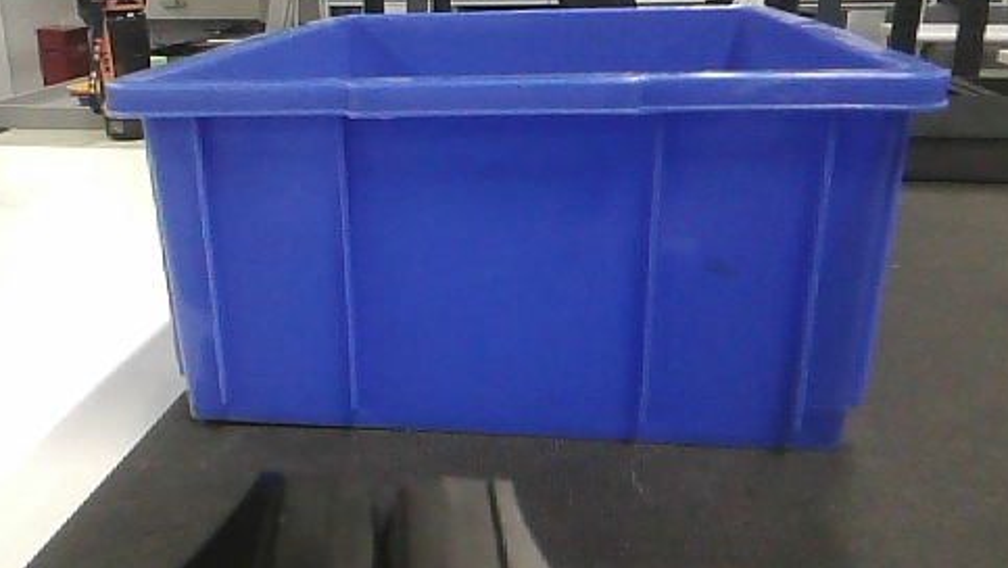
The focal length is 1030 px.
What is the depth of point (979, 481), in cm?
44.3
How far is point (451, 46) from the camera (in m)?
0.82
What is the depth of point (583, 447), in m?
0.48
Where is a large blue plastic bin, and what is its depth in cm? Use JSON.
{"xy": [595, 224], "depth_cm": 44.3}
